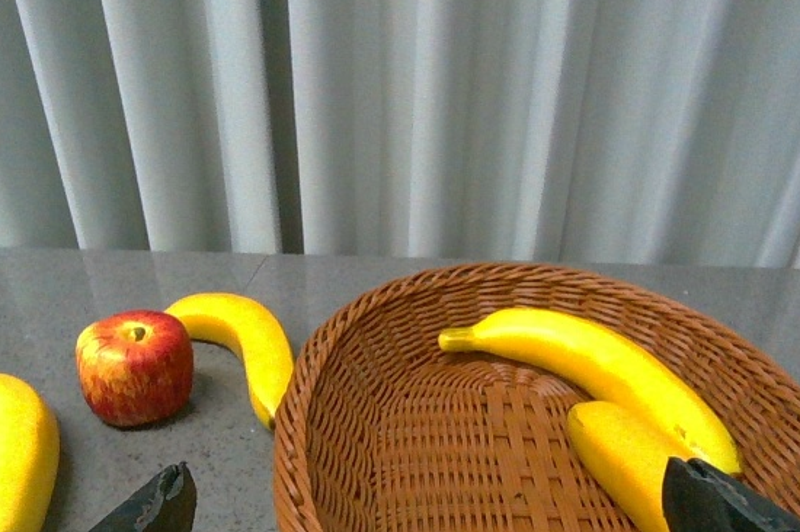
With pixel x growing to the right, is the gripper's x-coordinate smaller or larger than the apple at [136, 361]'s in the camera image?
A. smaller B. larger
B. larger
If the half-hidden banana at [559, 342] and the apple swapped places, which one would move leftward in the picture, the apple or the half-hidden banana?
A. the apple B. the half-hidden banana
B. the half-hidden banana
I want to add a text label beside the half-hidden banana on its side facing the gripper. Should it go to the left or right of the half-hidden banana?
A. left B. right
A. left
